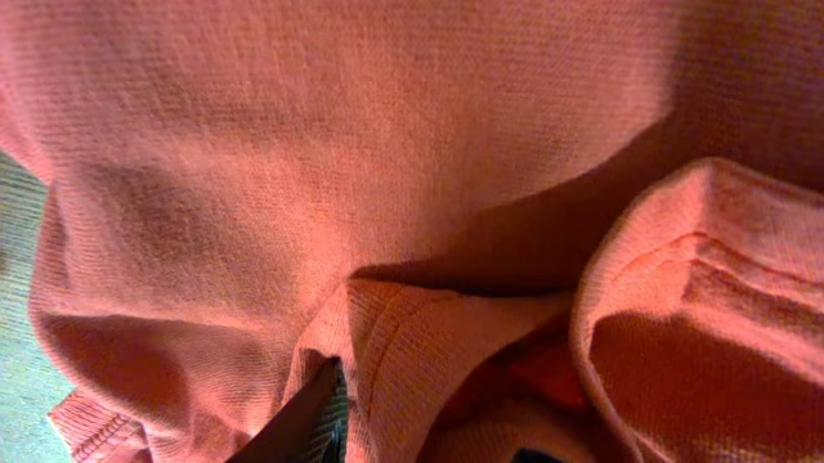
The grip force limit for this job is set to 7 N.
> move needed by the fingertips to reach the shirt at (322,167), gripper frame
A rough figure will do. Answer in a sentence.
It's 2 cm left, 5 cm up and 1 cm forward.
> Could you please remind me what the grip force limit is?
It is 7 N.
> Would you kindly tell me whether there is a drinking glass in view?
No, there isn't.
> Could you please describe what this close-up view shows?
A reddish-orange knit fabric, apparently a garment, fills most of the view and lies in soft folds with some stitched hems. A pale greenish-grey surface shows at the left edge. Some dark parts, possibly the gripper's, are visible at the bottom.
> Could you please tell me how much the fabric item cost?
I'm sorry, but I can't tell its price from the photo.
